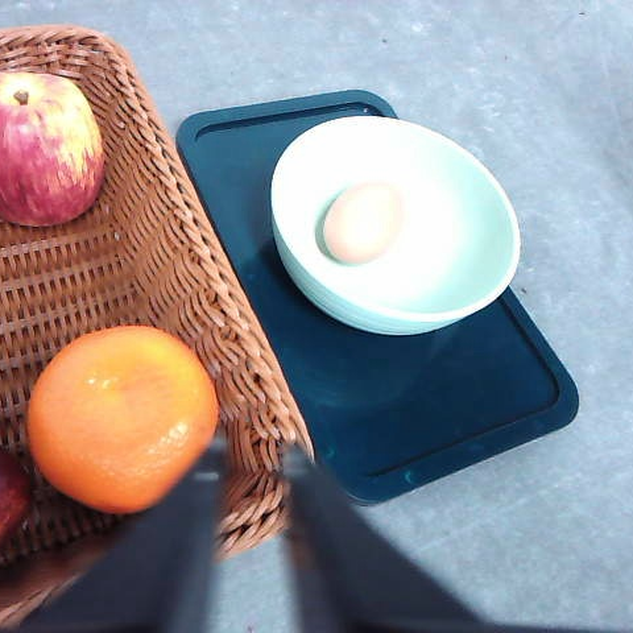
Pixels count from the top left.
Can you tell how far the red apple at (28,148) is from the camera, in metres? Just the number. 0.278
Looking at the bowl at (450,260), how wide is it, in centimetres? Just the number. 13.7
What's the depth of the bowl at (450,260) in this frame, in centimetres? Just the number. 35.7
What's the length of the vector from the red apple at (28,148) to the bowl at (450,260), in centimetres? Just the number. 23.8
